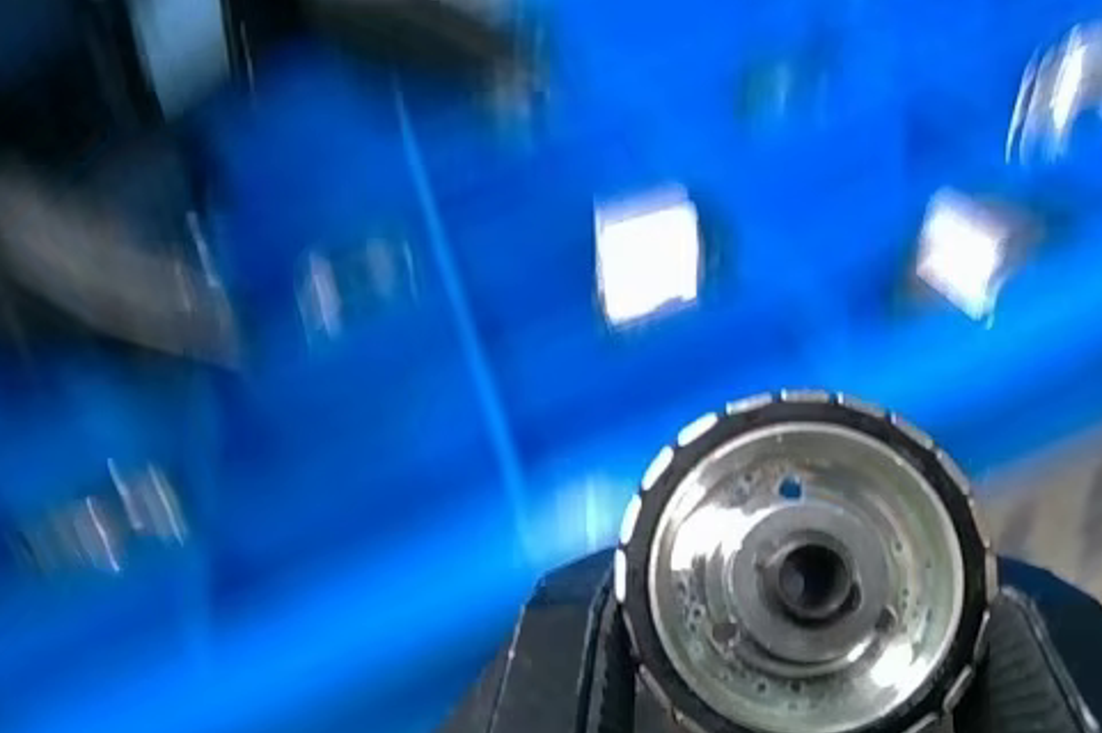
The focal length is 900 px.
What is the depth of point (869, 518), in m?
0.086
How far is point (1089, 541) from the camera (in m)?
0.147
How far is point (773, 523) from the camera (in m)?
0.084
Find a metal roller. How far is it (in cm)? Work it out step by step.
Position in the image: (805, 569)
Edge pixels: (623, 521), (984, 641)
Size in the image = sqrt((984 - 623)^2 + (641 - 521)^2) = 380 px
True size ≈ 3.5 cm
Depth = focal length * true size / size in the image = 900 * 3.5 / 380 = 8.3 cm
